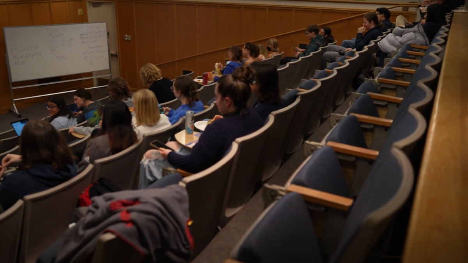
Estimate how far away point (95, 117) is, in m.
3.70
